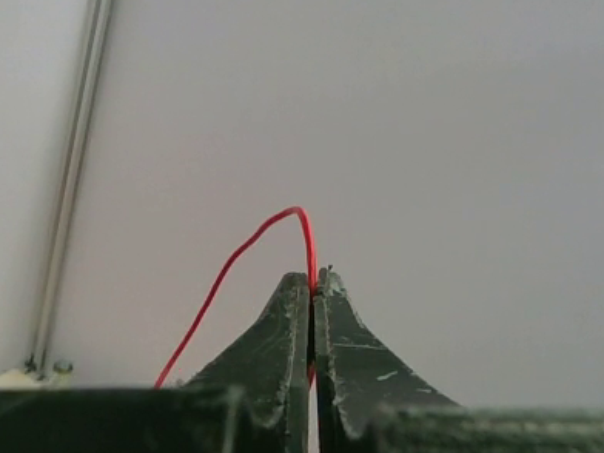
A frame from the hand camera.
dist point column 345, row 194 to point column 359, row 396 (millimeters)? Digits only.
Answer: 787
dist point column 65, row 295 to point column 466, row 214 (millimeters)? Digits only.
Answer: 725
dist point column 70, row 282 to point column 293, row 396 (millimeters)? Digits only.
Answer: 1096
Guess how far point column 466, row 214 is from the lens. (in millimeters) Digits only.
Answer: 798
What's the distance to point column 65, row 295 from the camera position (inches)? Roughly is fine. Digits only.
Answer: 43
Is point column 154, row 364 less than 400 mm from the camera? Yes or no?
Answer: No.
